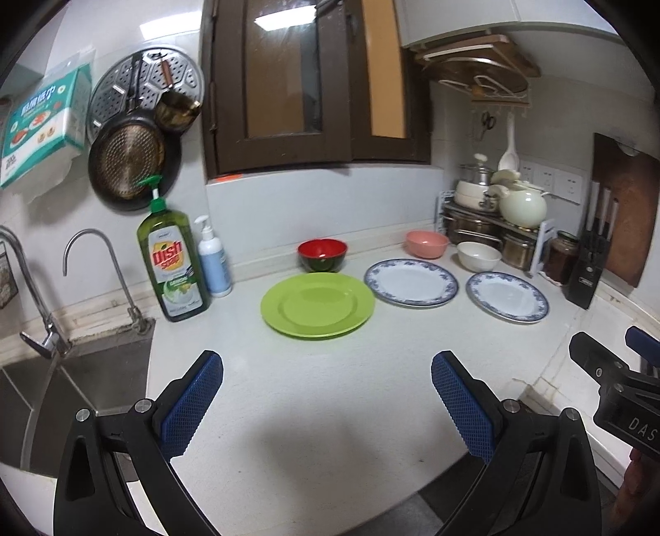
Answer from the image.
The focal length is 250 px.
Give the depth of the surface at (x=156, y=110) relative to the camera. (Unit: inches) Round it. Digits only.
12
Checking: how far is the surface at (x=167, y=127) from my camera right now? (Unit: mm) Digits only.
344
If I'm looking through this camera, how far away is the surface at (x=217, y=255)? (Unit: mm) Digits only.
498
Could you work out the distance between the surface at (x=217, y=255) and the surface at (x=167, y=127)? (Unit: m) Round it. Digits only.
0.29
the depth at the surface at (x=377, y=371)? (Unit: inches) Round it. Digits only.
14
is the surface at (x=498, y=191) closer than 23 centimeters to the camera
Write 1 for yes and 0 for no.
0
